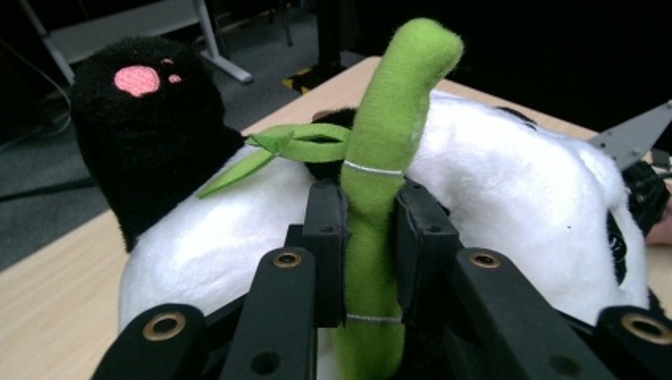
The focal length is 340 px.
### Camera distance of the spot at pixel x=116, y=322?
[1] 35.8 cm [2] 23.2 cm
[1] 35.8 cm

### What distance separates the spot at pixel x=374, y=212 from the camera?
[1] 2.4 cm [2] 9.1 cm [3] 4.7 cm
[2] 9.1 cm

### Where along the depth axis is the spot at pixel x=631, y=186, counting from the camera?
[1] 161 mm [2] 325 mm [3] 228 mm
[2] 325 mm

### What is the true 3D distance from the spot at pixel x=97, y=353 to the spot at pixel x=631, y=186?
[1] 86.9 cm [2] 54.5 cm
[2] 54.5 cm

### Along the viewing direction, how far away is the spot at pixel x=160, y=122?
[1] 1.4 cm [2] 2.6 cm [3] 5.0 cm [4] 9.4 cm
[4] 9.4 cm

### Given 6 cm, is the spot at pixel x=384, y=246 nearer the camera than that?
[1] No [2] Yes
[1] No

